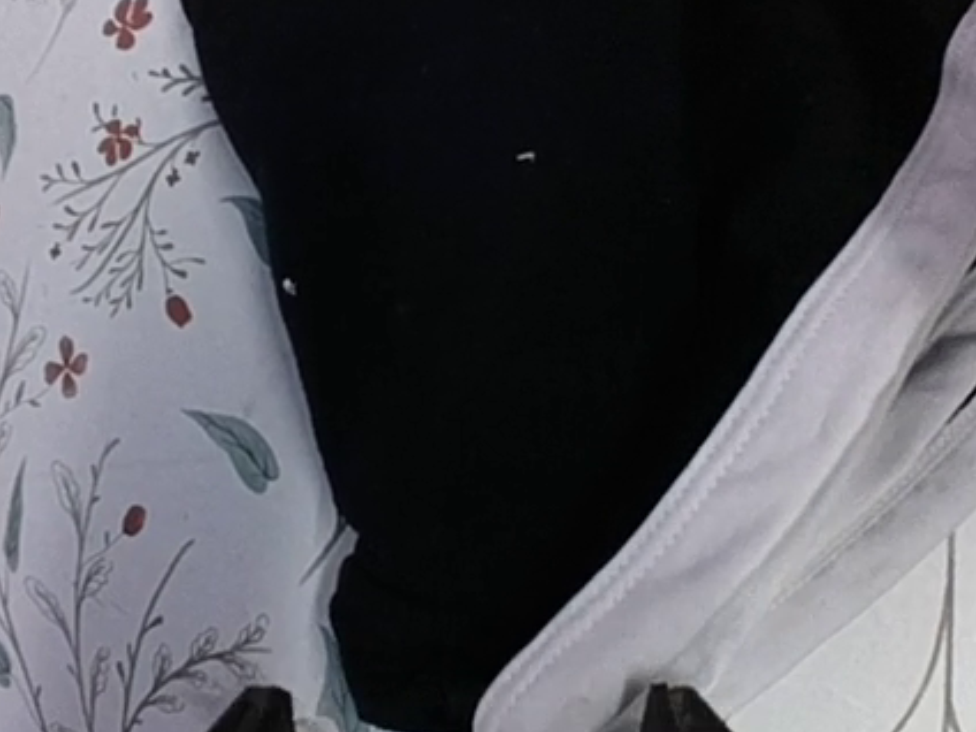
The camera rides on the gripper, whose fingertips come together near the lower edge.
(1) What's the left-right, up-down, front-back correction to get the jaws on the black cloth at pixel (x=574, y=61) (centimetres)?
Solution: right by 1.8 centimeters, up by 7.3 centimeters and forward by 7.7 centimeters
